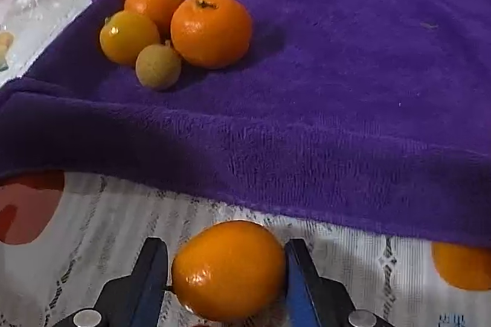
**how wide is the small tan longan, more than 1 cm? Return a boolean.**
True

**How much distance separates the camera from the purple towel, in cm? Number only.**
17.7

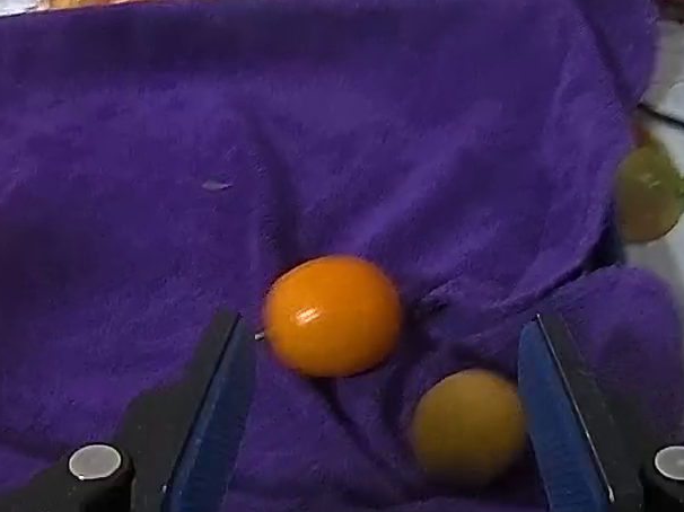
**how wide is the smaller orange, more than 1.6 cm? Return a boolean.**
True

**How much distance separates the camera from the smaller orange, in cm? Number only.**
16.3

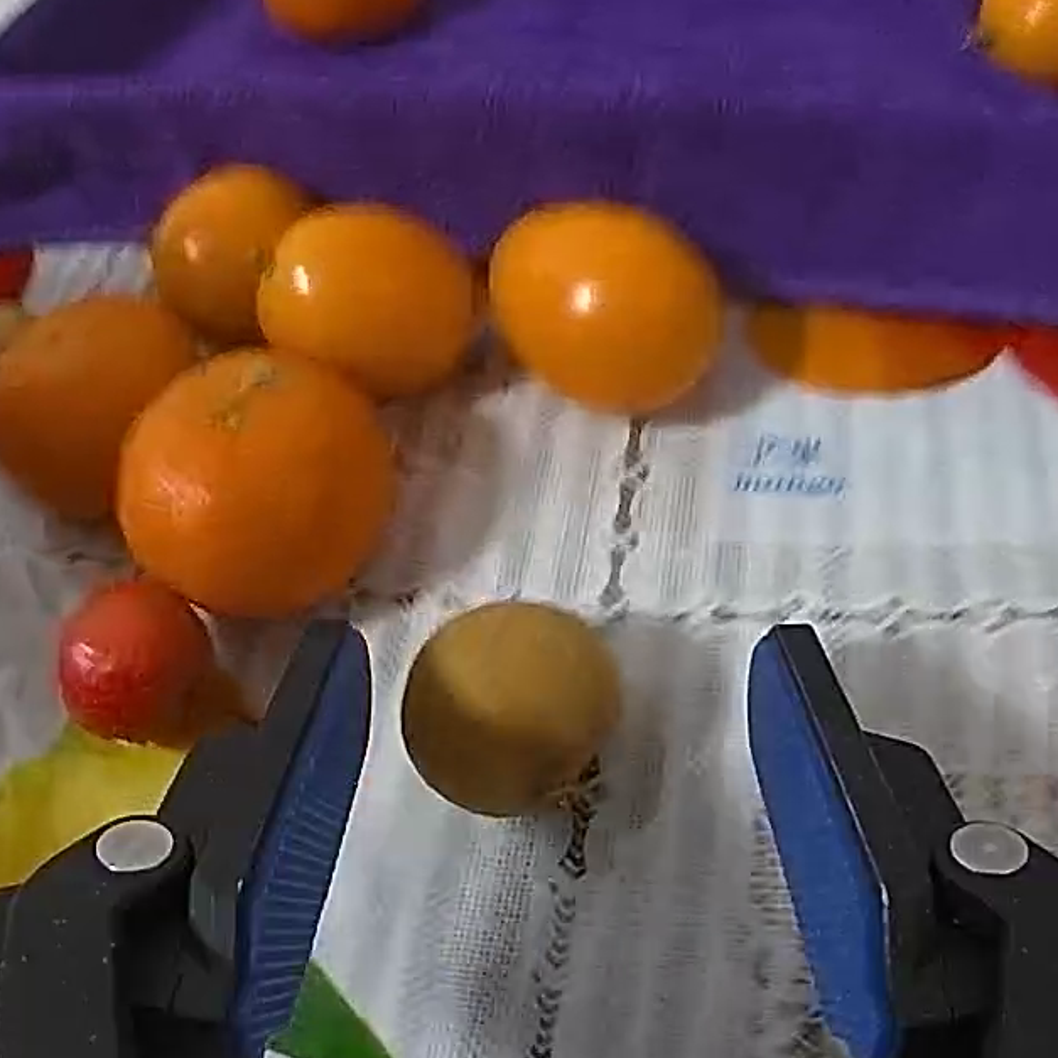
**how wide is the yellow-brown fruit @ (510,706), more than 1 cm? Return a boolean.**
True

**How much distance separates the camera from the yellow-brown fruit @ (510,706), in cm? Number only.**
11.0

